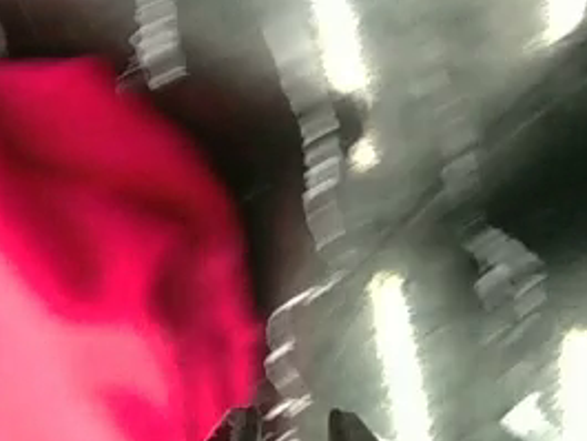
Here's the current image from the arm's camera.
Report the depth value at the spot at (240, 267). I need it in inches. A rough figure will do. 7 in.
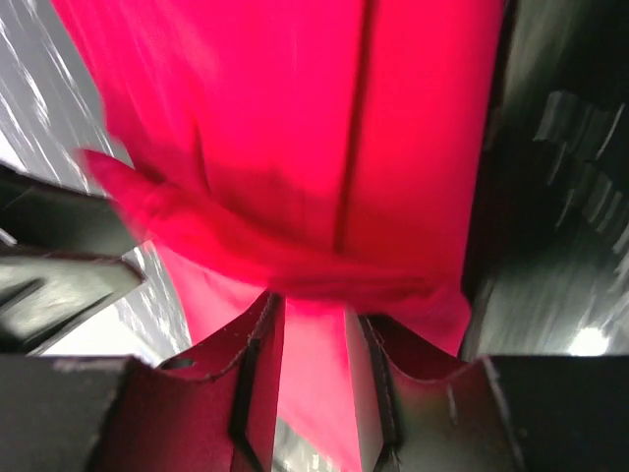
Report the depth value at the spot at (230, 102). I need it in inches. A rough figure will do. 5 in.
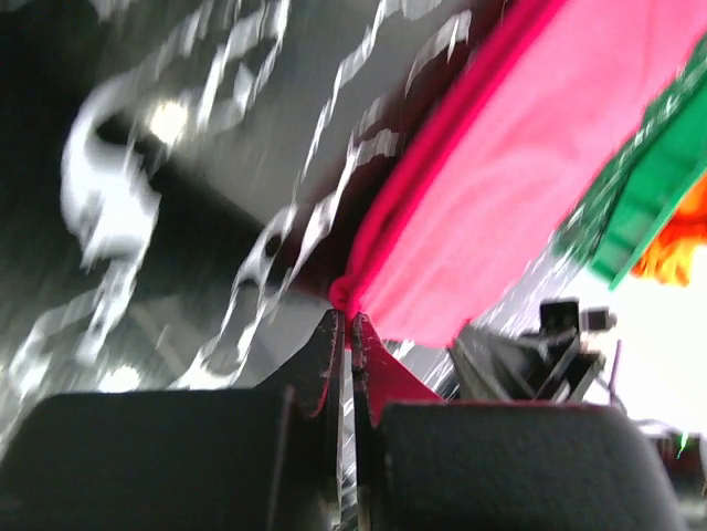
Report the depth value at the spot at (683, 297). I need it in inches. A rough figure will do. 29 in.
